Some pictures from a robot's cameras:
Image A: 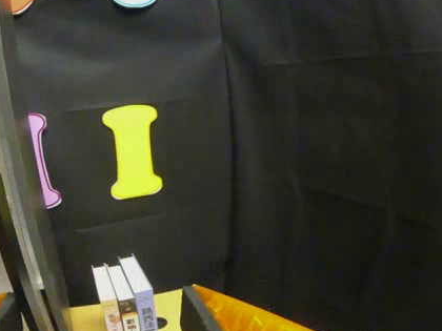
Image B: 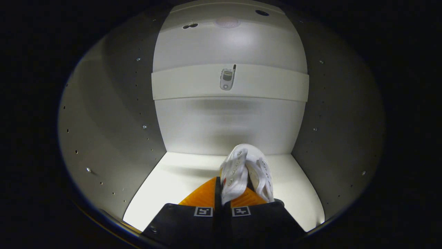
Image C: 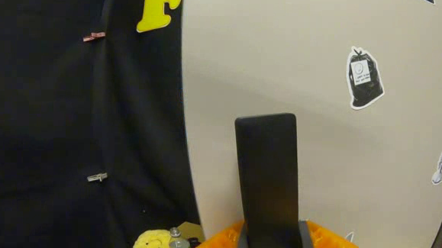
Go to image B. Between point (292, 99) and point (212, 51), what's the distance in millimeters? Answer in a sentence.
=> That's roughly 200 millimeters.
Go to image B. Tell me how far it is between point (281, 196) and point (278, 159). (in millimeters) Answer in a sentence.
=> That's roughly 121 millimeters.
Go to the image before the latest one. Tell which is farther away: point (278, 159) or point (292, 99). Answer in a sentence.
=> Point (278, 159) is farther.
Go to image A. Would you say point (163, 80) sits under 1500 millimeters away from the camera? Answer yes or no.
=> Yes
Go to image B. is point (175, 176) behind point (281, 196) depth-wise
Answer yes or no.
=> Yes
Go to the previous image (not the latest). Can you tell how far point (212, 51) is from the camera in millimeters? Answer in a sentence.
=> It's 172 millimeters away.
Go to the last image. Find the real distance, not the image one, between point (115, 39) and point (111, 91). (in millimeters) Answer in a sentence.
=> The distance is about 267 millimeters.
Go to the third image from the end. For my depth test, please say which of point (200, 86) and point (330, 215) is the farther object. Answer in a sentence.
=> Point (200, 86) sits farther back.
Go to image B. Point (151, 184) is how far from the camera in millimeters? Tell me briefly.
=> Around 163 millimeters.
